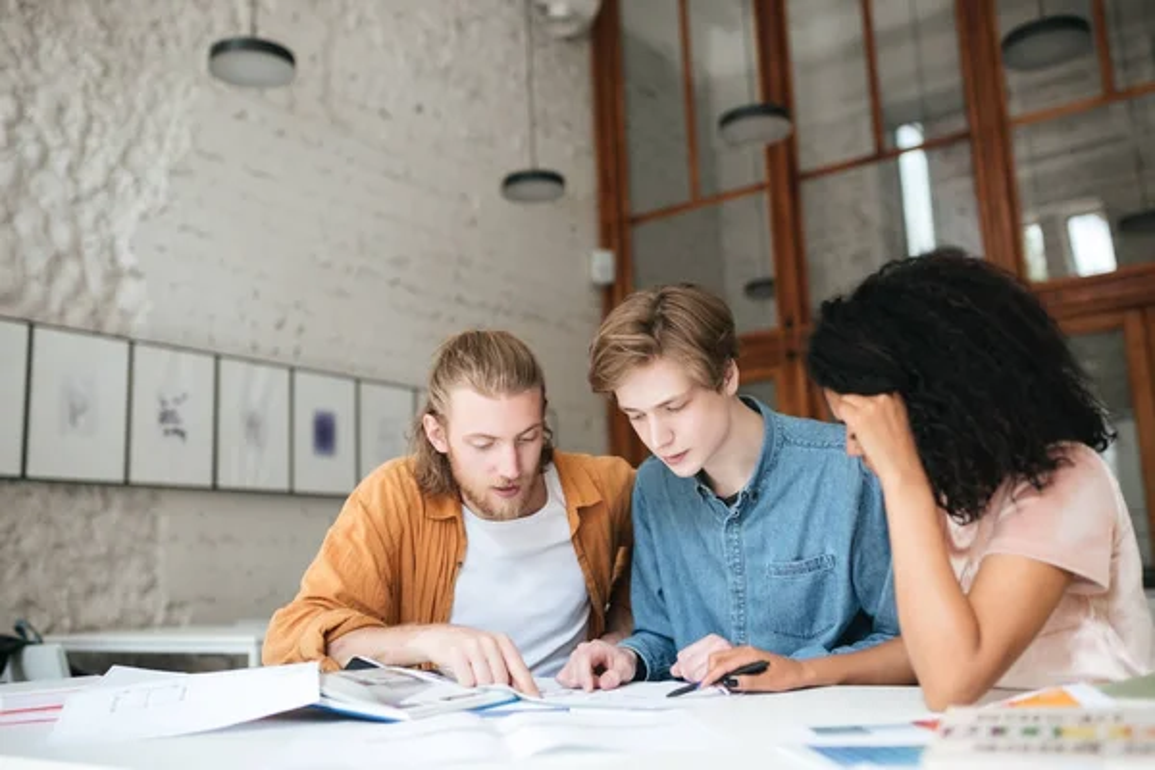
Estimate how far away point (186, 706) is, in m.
1.16
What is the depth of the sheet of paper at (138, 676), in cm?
156.5
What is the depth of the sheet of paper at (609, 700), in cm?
136.3
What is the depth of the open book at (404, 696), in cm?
127.1
